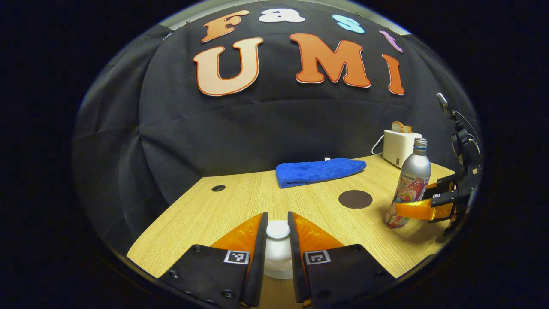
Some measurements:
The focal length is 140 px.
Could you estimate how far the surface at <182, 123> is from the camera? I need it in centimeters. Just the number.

49.0

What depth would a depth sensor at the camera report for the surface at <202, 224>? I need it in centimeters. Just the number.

27.0

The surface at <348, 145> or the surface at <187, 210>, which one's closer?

surface at <187, 210>

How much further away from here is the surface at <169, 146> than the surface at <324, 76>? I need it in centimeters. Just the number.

7.3

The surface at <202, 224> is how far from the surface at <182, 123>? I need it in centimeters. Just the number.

48.0

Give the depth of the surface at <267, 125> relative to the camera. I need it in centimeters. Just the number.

53.2

